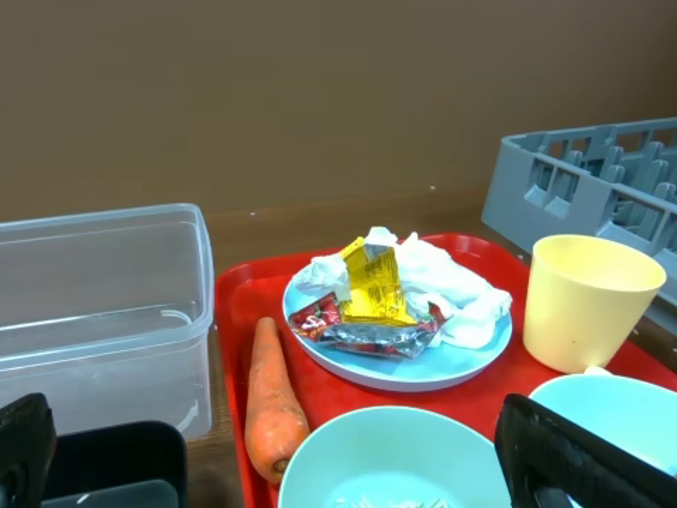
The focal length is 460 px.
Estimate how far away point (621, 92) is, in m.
0.660
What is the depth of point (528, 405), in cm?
8.5
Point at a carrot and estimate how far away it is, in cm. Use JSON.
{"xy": [274, 395], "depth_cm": 28.0}
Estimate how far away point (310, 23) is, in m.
0.524
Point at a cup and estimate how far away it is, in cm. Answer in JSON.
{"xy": [588, 299], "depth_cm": 29.1}
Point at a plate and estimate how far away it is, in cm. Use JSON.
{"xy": [408, 373], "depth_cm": 32.7}
